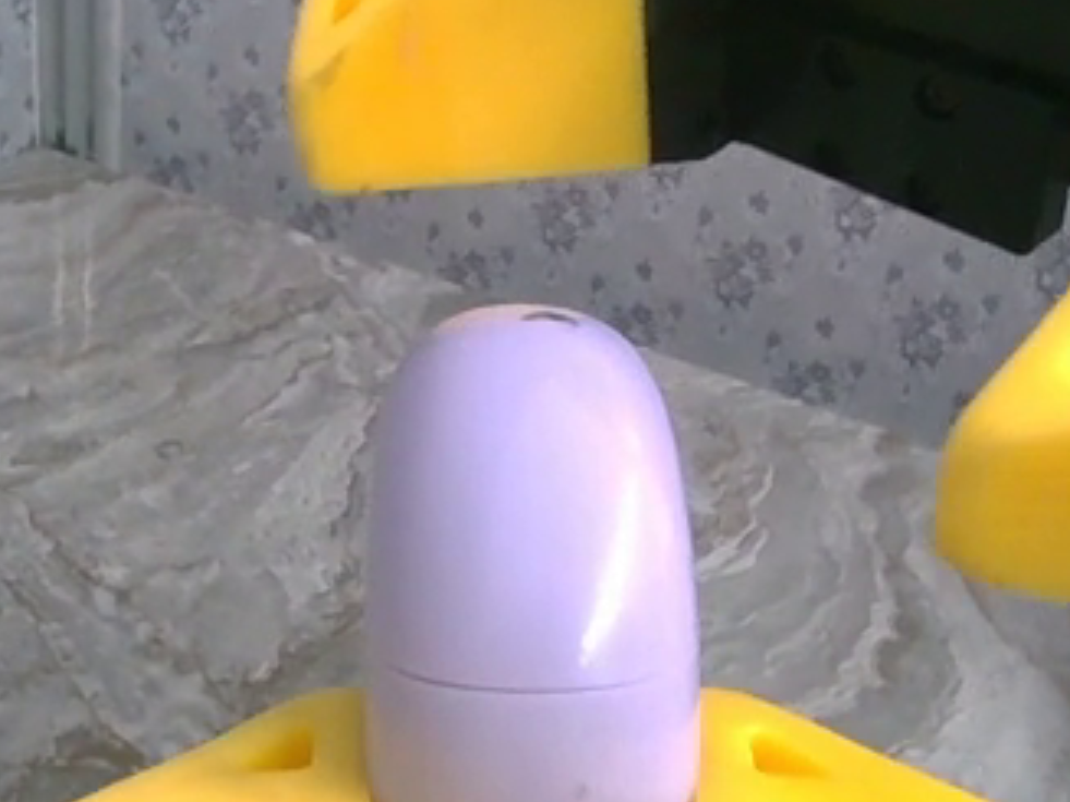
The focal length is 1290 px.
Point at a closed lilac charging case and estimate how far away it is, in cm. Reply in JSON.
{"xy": [531, 639], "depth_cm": 6.9}
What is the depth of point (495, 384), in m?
0.079
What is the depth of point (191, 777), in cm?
7.5
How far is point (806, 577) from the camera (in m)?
0.587
